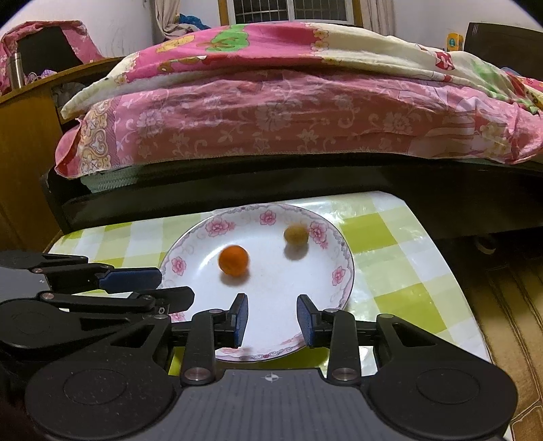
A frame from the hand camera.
**Tell me whether the surface at x=226, y=297 is closer to the camera than the surface at x=281, y=165. Write 1 for yes and 0 for no.**
1

**What is the Euclidean distance between the surface at x=424, y=318 and the surface at x=205, y=41 in millimetres? Roughly is fine.**
488mm

**Report the depth value at the surface at x=205, y=41. Measure in millimetres. Roughly is fine.**
313mm

**How far away from the viewer does the surface at x=64, y=221 sit in millimetres? Roughly is fine.**
329mm

**So how far away from us is the surface at x=129, y=269 in this picture in millimetres? Roughly is fine.**
167mm

